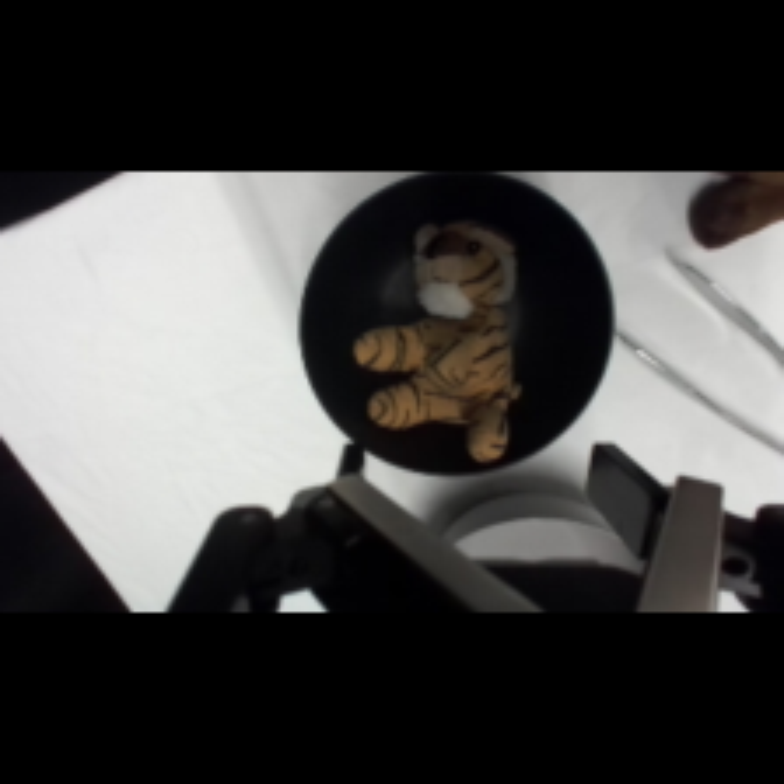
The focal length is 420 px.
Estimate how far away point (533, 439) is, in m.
0.26
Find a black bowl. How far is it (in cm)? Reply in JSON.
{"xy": [362, 281], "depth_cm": 27.8}
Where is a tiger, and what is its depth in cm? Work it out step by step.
Location: (460, 362)
Edges: (433, 229), (438, 422)
Size in the image = √((438 − 433)² + (422 − 229)²) = 193 px
Real size ≈ 12.1 cm
Depth = focal length × real size / size in the image = 420 × 12.1 / 193 = 26.3 cm
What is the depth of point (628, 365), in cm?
29.3
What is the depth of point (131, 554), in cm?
42.8
